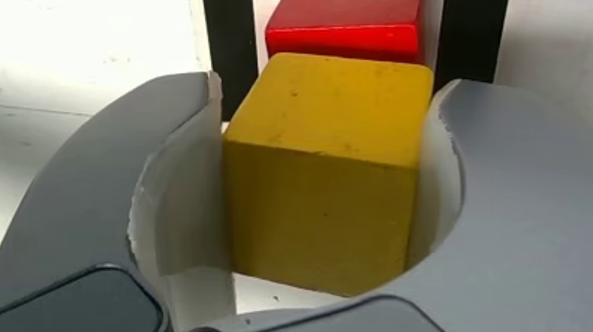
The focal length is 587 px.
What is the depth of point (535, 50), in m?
0.180
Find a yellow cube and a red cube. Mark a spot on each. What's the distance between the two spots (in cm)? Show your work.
Yellow cube: at (327, 166), depth ~ 11.3 cm
Red cube: at (349, 12), depth ~ 15.9 cm
Gap in the image plane ~ 4.2 cm
Depth gap = 15.9 - 11.3 = 4.6 cm
Distance = sqrt(gap in the image plane**2 + depth gap**2) = sqrt(4.2**2 + 4.6**2) = 6.2 cm
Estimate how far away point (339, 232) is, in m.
0.118
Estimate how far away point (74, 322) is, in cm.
6.9
